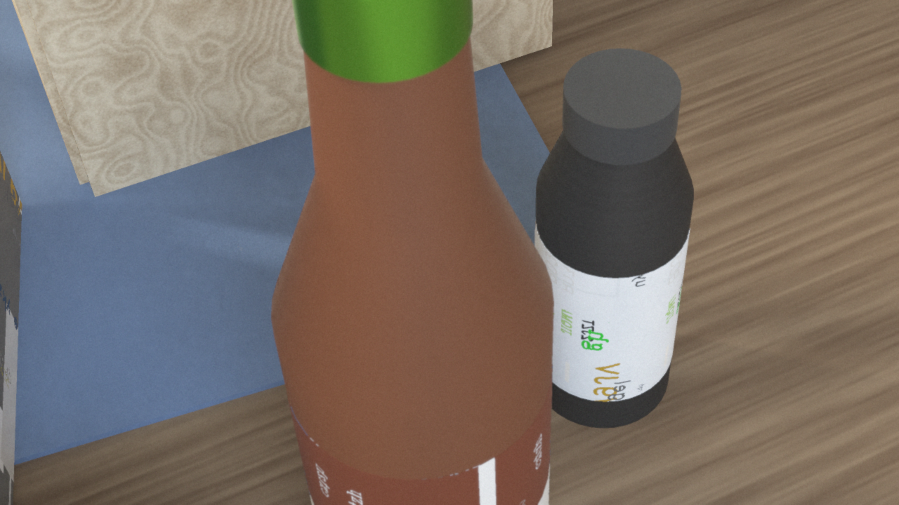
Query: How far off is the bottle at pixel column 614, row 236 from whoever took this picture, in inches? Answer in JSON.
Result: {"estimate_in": 14.4}
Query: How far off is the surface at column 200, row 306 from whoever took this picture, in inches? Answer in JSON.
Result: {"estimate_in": 18.4}
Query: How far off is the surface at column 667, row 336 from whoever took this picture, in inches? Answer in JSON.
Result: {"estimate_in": 16.1}
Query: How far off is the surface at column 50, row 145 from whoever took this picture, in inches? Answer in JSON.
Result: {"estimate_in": 20.5}
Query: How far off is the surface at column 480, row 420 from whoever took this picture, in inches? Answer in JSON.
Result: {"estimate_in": 11.0}
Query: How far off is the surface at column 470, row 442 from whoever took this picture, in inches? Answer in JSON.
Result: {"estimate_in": 11.2}
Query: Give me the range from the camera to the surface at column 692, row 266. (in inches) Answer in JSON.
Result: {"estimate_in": 18.6}
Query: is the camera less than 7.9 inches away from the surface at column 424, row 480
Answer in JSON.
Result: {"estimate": false}
